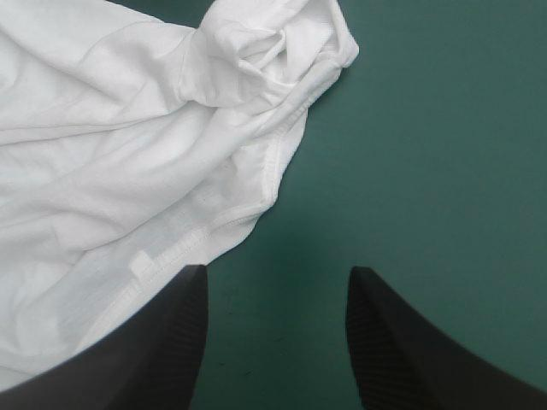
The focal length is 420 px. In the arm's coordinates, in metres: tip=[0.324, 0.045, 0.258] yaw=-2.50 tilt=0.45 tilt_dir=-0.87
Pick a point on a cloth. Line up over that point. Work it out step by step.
Cloth: pixel (150, 132)
Spot straight below the gripper: (279, 253)
Gap right in the picture ≈ -0.094 m
Gap up in the picture ≈ 0.084 m
Picture right, in the arm's axes = (cos(yaw), sin(yaw)) = (cos(-2.50), sin(-2.50)) = (-0.801, -0.598)
Picture up, in the arm's axes = (-sin(yaw), cos(yaw)) = (0.598, -0.801)
Move = gap right · picture right + gap up · picture up = -0.094 · (-0.801, -0.598) + 0.084 · (0.598, -0.801) = (0.126, -0.011) m
New position = tip + move = (0.324, 0.045) + (0.126, -0.011) = (0.450, 0.034) m
Length of the move = √(0.126² + (-0.011)²) = 0.126 m
Lined up before the move (within 0.02 m)? 0.126 ≥ 0.02, so no
